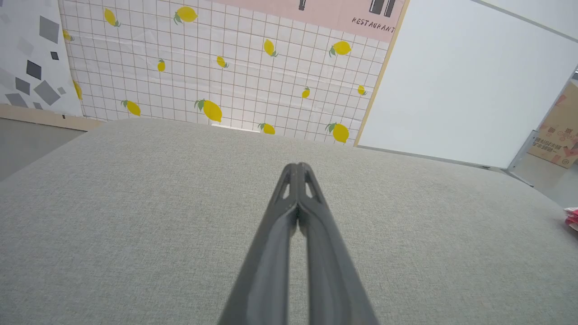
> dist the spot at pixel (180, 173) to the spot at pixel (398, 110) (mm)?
1129
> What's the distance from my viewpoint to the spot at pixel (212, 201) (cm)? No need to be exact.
27
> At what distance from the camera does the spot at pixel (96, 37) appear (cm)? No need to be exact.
80
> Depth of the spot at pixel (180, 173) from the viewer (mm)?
314
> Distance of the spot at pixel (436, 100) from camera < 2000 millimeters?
yes
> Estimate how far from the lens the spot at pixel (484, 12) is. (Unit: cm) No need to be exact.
93
